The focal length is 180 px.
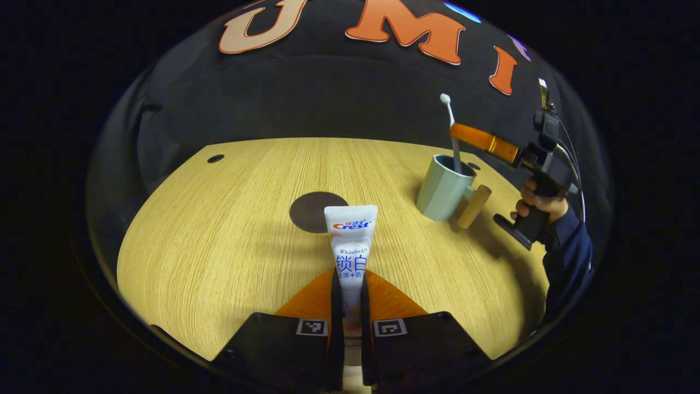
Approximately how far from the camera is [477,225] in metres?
0.264

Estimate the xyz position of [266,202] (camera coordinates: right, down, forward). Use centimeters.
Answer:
(-13.3, 0.3, 25.4)

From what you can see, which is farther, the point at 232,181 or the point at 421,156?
the point at 421,156

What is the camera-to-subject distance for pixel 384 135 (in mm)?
586

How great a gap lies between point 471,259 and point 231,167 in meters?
0.509

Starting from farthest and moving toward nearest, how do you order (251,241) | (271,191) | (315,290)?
1. (271,191)
2. (251,241)
3. (315,290)

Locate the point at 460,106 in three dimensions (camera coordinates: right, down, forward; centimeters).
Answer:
(39.6, -38.3, 45.6)

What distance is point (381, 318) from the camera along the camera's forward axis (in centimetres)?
7.3

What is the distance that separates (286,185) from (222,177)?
161 millimetres

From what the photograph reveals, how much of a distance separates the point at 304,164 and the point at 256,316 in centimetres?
34.6

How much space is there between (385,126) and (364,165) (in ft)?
0.927

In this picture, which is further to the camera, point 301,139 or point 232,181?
point 301,139

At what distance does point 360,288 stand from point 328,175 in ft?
0.859

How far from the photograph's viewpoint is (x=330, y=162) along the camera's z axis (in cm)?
38.4

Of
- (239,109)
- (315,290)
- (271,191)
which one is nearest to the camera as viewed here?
(315,290)

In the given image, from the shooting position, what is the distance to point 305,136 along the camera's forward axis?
1.847 ft

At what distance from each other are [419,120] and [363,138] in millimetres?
224

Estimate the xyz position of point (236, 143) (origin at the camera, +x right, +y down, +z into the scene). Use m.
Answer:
(-0.390, -0.221, 0.475)

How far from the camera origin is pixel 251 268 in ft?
0.531

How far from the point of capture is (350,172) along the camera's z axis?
358 mm

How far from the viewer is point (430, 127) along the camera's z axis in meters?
0.561

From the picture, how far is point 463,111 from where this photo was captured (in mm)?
467

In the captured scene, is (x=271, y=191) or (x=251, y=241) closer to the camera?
(x=251, y=241)
